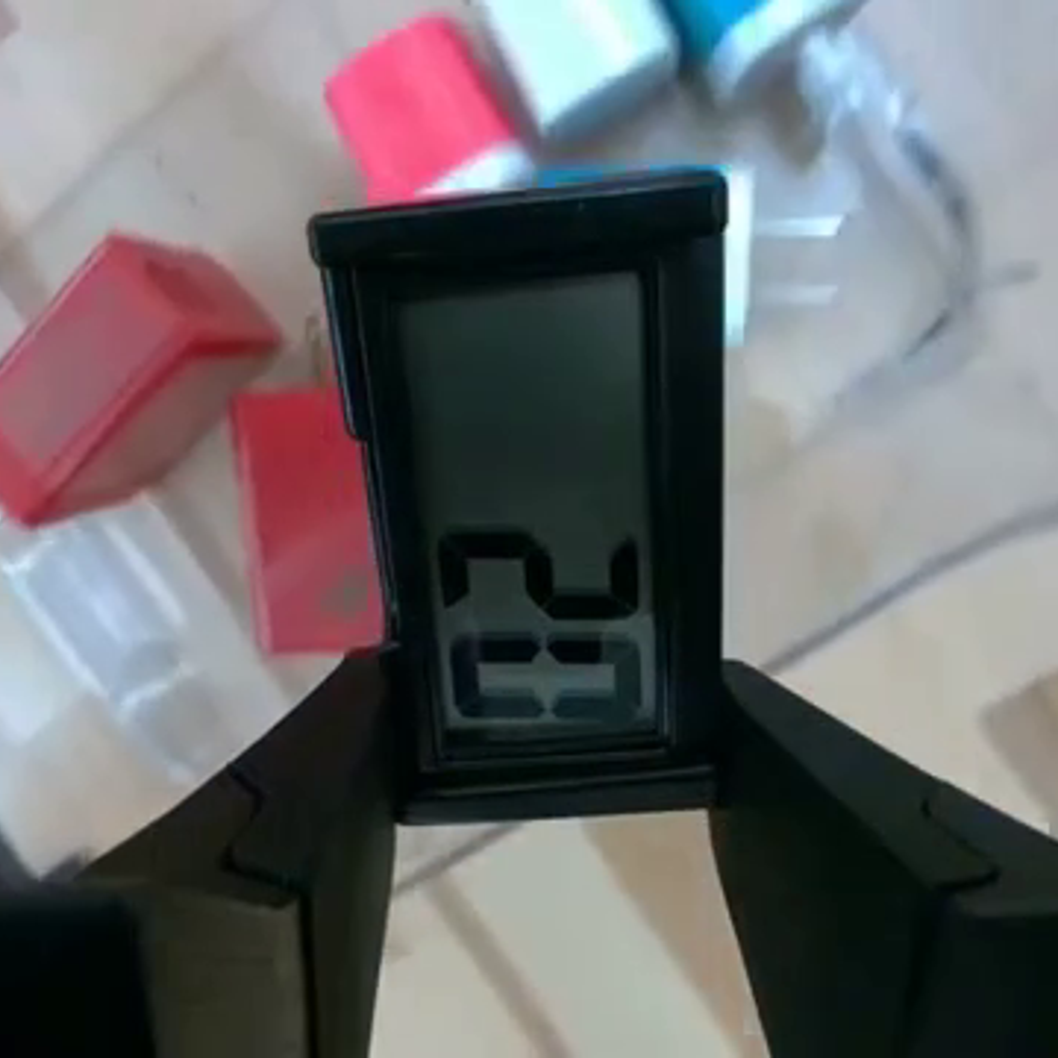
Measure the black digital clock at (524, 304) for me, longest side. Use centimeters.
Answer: 6.2
